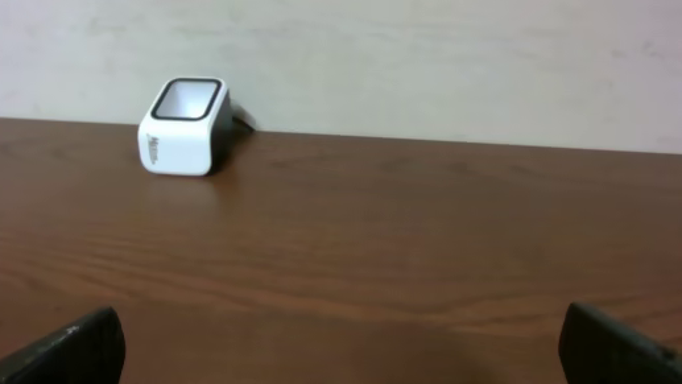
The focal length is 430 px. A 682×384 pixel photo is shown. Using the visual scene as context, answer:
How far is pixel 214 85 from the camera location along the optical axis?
0.523 metres

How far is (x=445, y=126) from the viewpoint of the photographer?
1.895 feet

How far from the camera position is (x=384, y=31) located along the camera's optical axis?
0.529 meters

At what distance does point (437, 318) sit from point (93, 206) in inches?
14.30

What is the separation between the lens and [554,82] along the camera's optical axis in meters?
0.532

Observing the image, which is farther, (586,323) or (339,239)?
(339,239)

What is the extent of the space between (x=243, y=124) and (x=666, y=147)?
1.861 ft

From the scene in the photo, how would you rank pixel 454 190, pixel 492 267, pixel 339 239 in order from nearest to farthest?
pixel 492 267 < pixel 339 239 < pixel 454 190

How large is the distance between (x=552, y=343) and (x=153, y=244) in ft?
1.097

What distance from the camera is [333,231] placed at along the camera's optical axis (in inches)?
15.97

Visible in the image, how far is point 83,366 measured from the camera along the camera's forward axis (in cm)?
7.8

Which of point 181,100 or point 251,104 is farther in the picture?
point 251,104

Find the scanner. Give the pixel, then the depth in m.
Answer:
(189, 128), 0.472 m

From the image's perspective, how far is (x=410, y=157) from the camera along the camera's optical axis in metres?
0.539

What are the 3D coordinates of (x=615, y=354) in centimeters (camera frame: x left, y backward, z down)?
(-5.0, -7.8, 3.0)

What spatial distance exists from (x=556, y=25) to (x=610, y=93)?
0.369ft

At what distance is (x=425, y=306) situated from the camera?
32.3 centimetres

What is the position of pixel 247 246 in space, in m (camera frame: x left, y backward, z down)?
(0.084, -0.386, 0.049)
